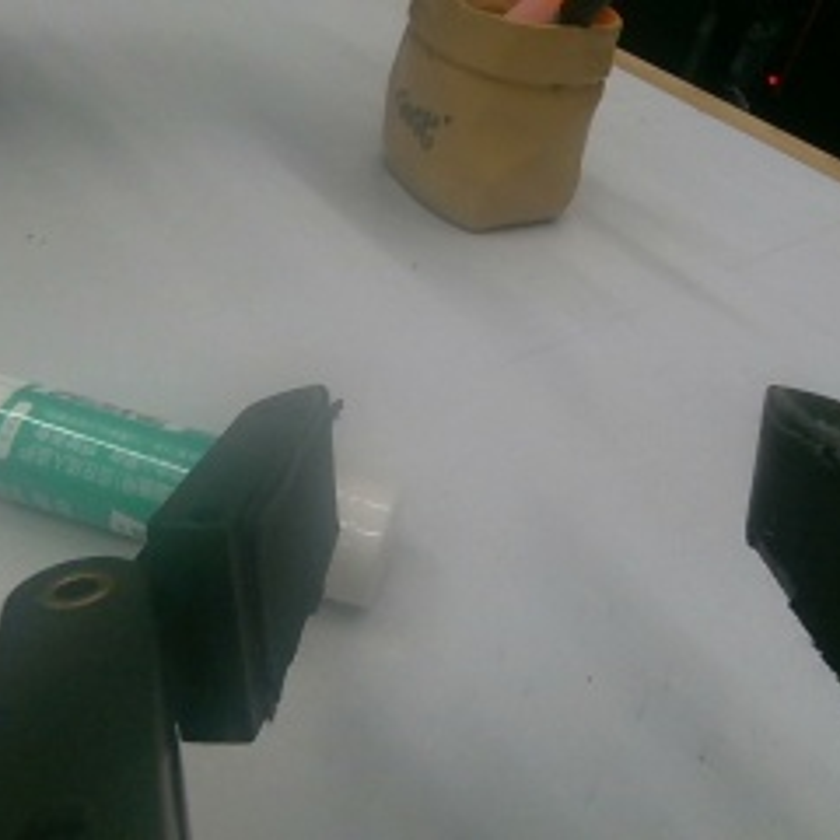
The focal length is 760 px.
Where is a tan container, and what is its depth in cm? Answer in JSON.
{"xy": [495, 78], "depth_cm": 25.2}
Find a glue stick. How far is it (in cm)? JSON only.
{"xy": [36, 446], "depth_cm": 15.0}
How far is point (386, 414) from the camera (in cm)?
20.8
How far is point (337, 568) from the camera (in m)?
0.149
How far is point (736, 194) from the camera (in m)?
0.370
